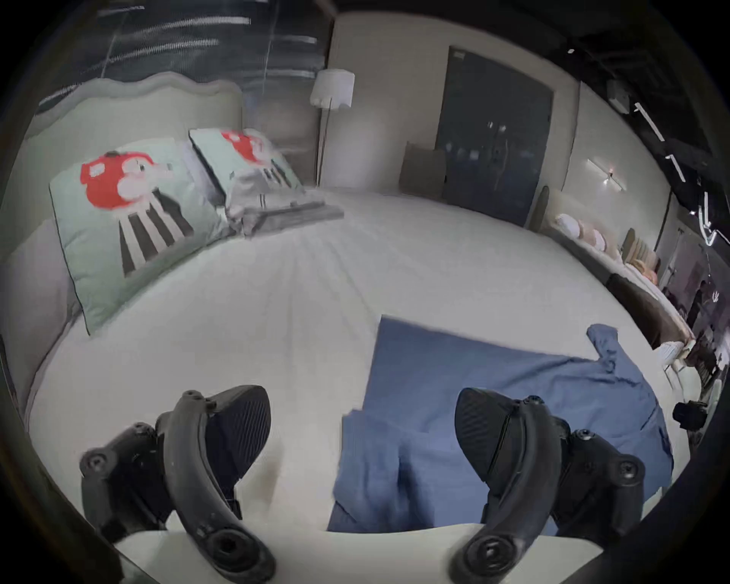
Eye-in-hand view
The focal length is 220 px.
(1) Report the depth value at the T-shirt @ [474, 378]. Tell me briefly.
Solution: I'd estimate 22.0 cm.
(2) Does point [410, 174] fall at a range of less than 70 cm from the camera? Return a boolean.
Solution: false
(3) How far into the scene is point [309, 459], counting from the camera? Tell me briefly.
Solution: Estimated at 14.3 cm.
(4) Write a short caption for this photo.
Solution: A gripper reaches over a bed with a piece of blue clothing and patterned pillows on it.
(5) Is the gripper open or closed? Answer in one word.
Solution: Open
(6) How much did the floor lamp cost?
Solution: I can't tell the lamp's price from the photo.
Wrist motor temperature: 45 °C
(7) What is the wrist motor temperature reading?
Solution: The wrist motor temperature reads 45 °C.
